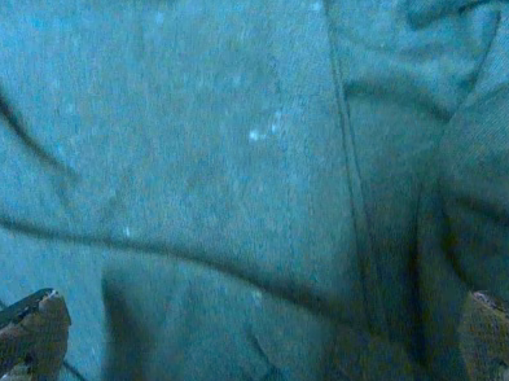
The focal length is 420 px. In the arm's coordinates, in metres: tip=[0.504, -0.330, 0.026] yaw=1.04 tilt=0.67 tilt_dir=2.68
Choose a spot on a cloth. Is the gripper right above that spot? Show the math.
Cloth: at (264, 134)
Going straight down, the gripper lands at: (267, 303)
Gap right in the picture ≈ -0.002 m
Gap up in the picture ≈ 0.051 m
Picture right, in the arm's axes = (cos(yaw), sin(yaw)) = (cos(1.04), sin(1.04)) = (0.506, 0.862)
Picture up, in the arm's axes = (-sin(yaw), cos(yaw)) = (-0.862, 0.506)
Move = gap right × picture right + gap up × picture up = -0.002 × (0.506, 0.862) + 0.051 × (-0.862, 0.506) = (-0.045, 0.024) m
Target = tip + move = (0.504, -0.330) + (-0.045, 0.024) = (0.459, -0.306) m
Length of the move = √((-0.045)² + 0.024²) = 0.051 m
Lined up (within 0.02 m)? 0.051 ≥ 0.02, so no
